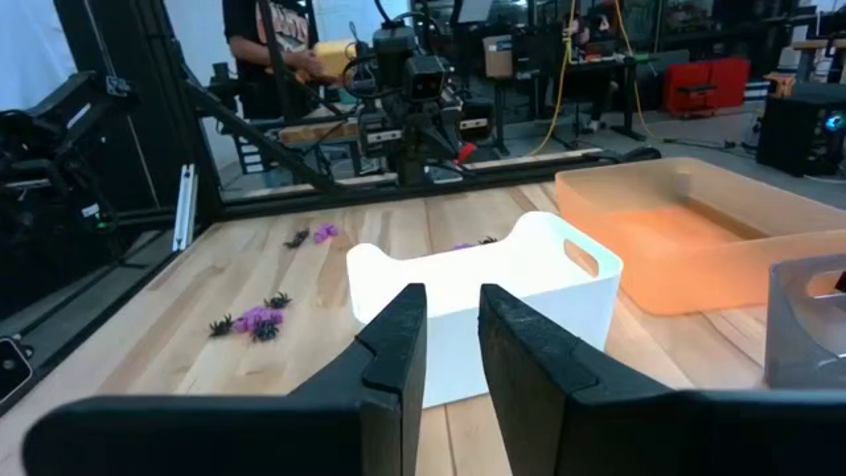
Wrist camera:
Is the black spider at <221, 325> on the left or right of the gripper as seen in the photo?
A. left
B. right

A. left

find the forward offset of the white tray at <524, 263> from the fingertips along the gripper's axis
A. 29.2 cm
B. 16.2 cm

A. 29.2 cm

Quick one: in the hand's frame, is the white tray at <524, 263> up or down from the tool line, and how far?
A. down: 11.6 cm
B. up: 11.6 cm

A. down: 11.6 cm

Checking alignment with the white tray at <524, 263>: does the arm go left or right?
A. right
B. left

A. right

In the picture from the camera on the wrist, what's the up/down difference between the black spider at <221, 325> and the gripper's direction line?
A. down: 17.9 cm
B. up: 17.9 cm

A. down: 17.9 cm

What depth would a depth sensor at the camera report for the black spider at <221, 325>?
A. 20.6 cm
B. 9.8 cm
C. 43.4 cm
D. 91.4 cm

C. 43.4 cm

